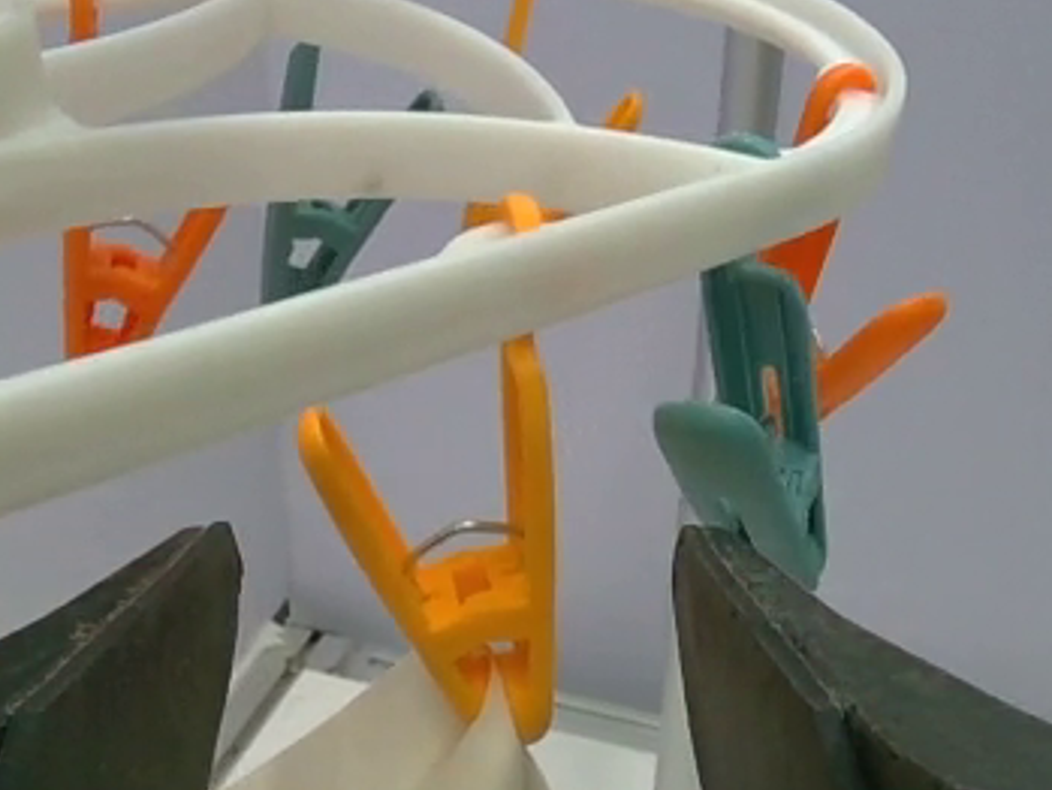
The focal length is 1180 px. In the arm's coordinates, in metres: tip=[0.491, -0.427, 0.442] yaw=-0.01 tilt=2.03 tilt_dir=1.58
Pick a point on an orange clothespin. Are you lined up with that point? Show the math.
Orange clothespin: at (474, 610)
Going straight down, the gripper lands at: (453, 546)
Gap right in the image ≈ 0.003 m
Gap up in the image ≈ 0.008 m (measured parallel to the ground, though from here the point appears below the landing spot)
Image right, in the arm's axes = (cos(yaw), sin(yaw)) = (cos(-0.01), sin(-0.01)) = (1.000, -0.010)
Image up, in the arm's axes = (-sin(yaw), cos(yaw)) = (0.010, 1.000)
Move = gap right * image right + gap up * image up = 0.003 * (1.000, -0.010) + 0.008 * (0.010, 1.000) = (0.003, 0.008) m
Goal = tip + move = (0.491, -0.427) + (0.003, 0.008) = (0.494, -0.419) m
Length of the move = sqrt(0.003^2 + 0.008^2) = 0.009 m
Lined up (within 0.02 m)? 0.009 < 0.02, so yes
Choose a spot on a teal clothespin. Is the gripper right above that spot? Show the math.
Teal clothespin: at (743, 453)
Going straight down, the gripper lands at: (453, 546)
Gap right in the image ≈ 0.039 m
Gap up in the image ≈ 0.017 m
Image right, in the arm's axes = (cos(yaw), sin(yaw)) = (cos(-0.01), sin(-0.01)) = (1.000, -0.010)
Image up, in the arm's axes = (-sin(yaw), cos(yaw)) = (0.010, 1.000)
Move = gap right * image right + gap up * image up = 0.039 * (1.000, -0.010) + 0.017 * (0.010, 1.000) = (0.039, 0.017) m
Goal = tip + move = (0.491, -0.427) + (0.039, 0.017) = (0.530, -0.410) m
Length of the move = sqrt(0.039^2 + 0.017^2) = 0.043 m
Lined up (within 0.02 m)? 0.043 >= 0.02, so no
